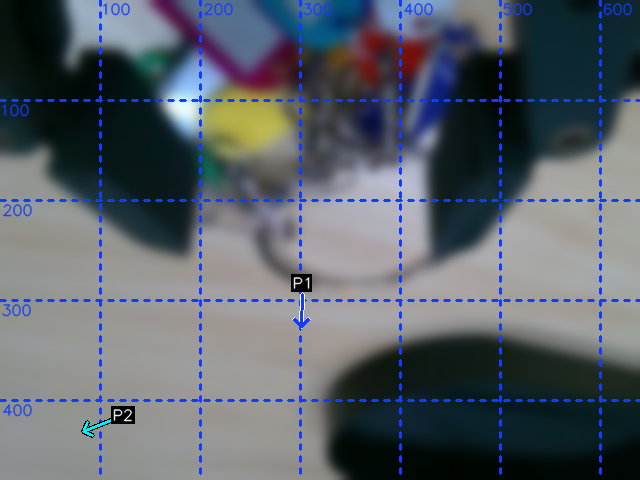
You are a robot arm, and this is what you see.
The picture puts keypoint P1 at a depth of 23.6 cm.
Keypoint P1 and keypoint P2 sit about 19.0 cm from each other.
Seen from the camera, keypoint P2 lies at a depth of 31.3 cm.
